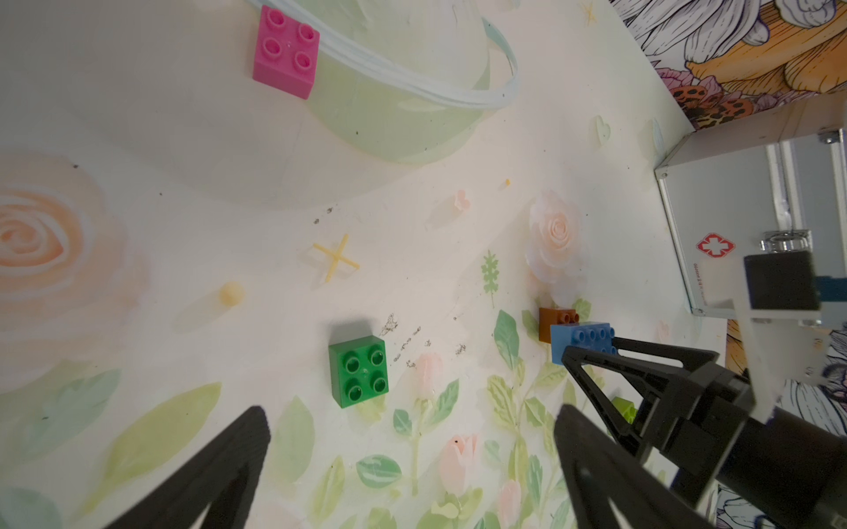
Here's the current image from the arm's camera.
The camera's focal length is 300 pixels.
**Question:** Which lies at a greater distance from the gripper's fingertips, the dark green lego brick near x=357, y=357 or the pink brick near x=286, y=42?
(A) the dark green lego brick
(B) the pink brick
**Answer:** (B)

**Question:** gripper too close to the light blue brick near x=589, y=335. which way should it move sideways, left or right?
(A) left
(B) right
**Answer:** (A)

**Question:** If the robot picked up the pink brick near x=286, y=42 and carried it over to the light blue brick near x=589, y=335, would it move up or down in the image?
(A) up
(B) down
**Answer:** (B)

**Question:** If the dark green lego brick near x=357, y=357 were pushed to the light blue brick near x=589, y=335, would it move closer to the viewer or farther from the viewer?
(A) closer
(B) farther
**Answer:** (B)

